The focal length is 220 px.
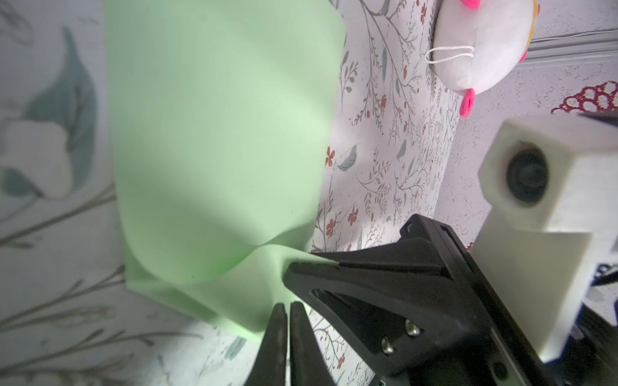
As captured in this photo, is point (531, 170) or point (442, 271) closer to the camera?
point (531, 170)

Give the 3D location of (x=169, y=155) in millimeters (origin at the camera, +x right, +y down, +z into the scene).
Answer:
(-38, -10, 67)

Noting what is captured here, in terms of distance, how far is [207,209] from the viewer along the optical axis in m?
0.080

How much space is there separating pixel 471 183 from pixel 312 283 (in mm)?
707

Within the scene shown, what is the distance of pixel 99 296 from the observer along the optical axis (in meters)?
0.061

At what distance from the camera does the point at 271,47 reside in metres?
0.085

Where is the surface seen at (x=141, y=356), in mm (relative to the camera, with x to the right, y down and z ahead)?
(-51, 53, 74)

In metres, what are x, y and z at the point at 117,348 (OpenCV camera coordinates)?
(-0.054, 0.046, 0.068)

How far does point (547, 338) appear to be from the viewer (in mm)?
83

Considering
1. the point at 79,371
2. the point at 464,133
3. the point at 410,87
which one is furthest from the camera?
the point at 464,133

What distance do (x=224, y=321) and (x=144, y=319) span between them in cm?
3.5

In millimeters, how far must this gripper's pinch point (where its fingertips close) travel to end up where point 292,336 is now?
21

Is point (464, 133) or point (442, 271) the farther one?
point (464, 133)

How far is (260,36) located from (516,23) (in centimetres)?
26.1

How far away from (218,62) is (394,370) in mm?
157

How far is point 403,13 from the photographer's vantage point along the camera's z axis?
0.582 ft

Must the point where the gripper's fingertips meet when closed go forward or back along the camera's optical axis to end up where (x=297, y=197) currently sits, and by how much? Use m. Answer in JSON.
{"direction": "forward", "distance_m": 0.026}

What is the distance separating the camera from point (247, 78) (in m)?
0.080

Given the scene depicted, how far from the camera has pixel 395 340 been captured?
109mm

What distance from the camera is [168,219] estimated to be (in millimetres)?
71

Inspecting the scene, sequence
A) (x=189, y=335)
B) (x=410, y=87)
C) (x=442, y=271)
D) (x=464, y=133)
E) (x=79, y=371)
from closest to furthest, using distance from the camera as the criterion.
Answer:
(x=79, y=371) → (x=189, y=335) → (x=442, y=271) → (x=410, y=87) → (x=464, y=133)

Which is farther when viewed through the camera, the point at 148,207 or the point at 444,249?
the point at 444,249

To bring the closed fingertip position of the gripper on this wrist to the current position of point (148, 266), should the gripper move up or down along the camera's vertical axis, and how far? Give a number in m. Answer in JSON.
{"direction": "up", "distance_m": 0.028}

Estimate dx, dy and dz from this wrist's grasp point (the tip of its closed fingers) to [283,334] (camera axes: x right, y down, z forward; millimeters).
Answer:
(-2, -5, -20)

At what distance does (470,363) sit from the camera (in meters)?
0.098

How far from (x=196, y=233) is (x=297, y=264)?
5.6cm

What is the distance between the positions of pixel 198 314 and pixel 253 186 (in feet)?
0.173
